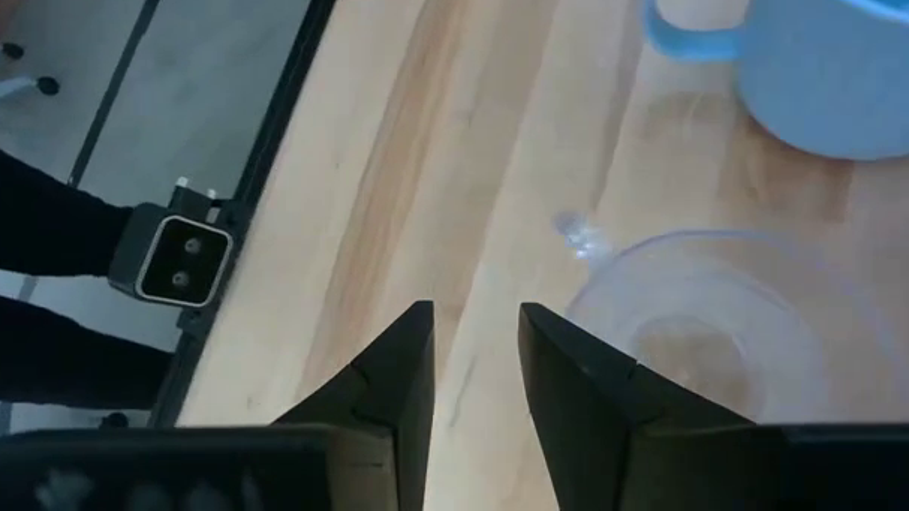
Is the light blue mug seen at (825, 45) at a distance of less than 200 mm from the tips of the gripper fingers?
Yes.
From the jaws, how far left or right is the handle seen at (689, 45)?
Right by 88 mm.
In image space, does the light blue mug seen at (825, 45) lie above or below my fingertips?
Above.
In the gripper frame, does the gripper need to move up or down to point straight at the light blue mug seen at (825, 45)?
Up.
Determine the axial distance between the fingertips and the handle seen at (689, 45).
Roughly 113 mm.
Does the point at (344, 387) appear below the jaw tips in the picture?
Yes.
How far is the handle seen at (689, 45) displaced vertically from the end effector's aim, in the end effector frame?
Up by 61 mm.
